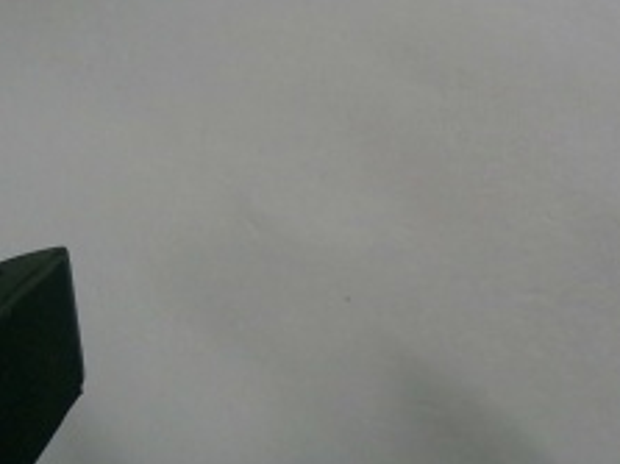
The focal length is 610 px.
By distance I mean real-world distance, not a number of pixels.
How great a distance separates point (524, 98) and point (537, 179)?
1.17 inches

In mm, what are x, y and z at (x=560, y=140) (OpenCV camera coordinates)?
(76, -28, 184)

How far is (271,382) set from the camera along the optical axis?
6.37 inches

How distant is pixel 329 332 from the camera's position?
0.545 feet

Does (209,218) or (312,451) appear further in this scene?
(209,218)

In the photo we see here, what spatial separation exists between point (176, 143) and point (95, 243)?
4.2 cm

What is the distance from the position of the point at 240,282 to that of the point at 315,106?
6.5 centimetres

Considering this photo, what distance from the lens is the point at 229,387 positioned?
0.162 meters

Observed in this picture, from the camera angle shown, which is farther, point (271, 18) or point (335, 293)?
point (271, 18)

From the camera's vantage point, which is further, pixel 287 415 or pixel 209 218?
pixel 209 218

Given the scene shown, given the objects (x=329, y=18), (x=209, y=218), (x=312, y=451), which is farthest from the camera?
(x=329, y=18)

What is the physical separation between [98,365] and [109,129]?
8.1 cm

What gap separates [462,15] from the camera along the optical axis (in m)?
0.210

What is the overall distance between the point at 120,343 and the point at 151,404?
20mm

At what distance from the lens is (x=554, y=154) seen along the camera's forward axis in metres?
0.182

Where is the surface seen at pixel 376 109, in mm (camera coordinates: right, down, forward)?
(22, -40, 196)

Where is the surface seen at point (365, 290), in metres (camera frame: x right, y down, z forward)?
(0.016, 0.017, 0.170)

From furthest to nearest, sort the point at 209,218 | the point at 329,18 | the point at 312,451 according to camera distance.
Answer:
the point at 329,18
the point at 209,218
the point at 312,451

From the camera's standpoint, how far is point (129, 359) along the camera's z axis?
0.554 ft

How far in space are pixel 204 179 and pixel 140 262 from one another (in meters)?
0.033

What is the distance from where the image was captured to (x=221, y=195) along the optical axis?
7.44 inches

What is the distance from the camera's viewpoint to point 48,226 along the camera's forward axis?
0.191 m

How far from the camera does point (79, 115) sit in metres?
0.209
